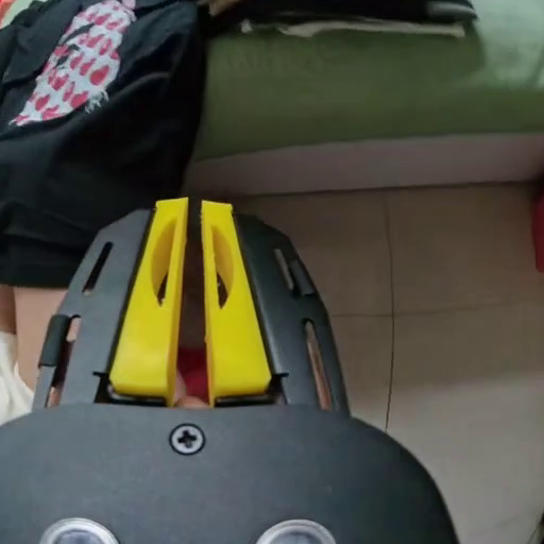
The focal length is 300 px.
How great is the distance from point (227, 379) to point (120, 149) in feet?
1.16

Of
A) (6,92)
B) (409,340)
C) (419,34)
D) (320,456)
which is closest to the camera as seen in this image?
(320,456)

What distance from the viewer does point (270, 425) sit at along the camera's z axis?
55 millimetres

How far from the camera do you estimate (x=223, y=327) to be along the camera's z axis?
2.97 inches

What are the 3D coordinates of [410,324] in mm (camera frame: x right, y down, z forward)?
(344, 136, 715)

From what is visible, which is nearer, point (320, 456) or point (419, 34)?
point (320, 456)

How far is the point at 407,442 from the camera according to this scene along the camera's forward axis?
2.179 ft

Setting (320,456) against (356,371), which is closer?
(320,456)

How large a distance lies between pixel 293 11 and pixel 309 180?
1.512ft

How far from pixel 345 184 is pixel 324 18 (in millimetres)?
493

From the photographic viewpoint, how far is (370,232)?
0.76 m

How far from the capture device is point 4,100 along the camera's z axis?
0.39 meters

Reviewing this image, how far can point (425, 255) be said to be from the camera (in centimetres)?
73.2

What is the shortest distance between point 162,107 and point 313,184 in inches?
18.87

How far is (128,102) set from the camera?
0.30 meters

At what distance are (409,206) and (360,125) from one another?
0.46m

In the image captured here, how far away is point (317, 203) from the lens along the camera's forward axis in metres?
0.79

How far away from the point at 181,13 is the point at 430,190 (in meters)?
0.73

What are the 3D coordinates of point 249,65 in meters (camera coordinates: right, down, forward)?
(-0.017, -0.254, 0.313)

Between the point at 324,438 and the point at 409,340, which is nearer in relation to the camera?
the point at 324,438

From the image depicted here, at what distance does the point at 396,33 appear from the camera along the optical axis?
280 millimetres

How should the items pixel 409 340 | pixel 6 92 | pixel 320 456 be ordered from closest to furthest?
pixel 320 456 < pixel 6 92 < pixel 409 340

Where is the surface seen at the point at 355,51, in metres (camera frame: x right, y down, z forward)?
(0.117, -0.255, 0.295)
